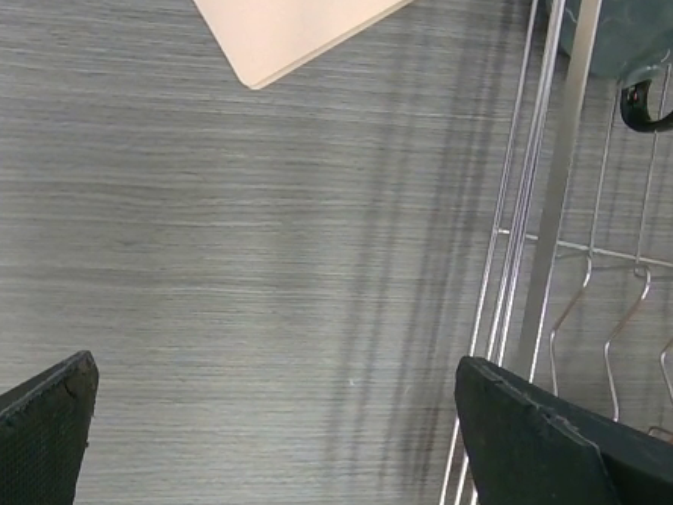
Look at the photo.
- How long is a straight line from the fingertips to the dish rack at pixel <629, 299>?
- The dish rack at pixel <629, 299> is 30.0 cm away.
